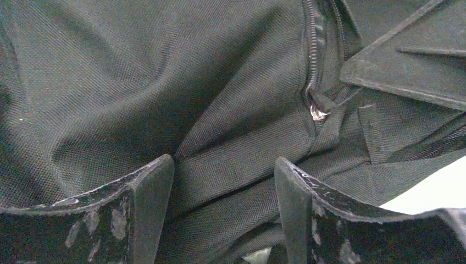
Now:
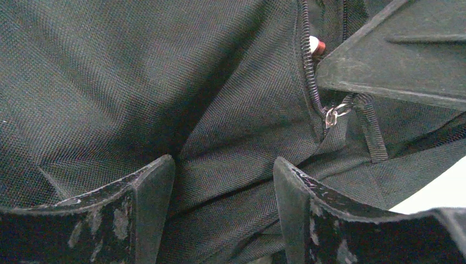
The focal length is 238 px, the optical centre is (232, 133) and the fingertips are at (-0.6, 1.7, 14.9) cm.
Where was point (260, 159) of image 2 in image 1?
[260, 158]
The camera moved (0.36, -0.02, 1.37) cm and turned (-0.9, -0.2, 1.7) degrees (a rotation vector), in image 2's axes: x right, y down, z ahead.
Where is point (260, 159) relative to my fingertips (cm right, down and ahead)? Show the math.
Same point in image 1: (260, 158)
Lens distortion: small
Corrected for the turn = (260, 158) rotated by (0.9, 0.2, -1.7) degrees = (261, 153)
Parallax in y = 153 - 159 = -6 px, too small to triangulate
Estimated depth ≈ 13.8 cm
Right of the camera = (x - centre x) · depth / focal length = (260 - 232) · 13.8 / 238 = 1.6 cm
Down from the camera = (y - centre y) · depth / focal length = (159 - 133) · 13.8 / 238 = 1.5 cm
From the fingertips = (right, down, depth) - fingertips = (1.6, 1.5, 13.8) - (-0.6, 1.7, 14.9) = (2.2, -0.2, -1.1) cm
Between the fingers? maybe
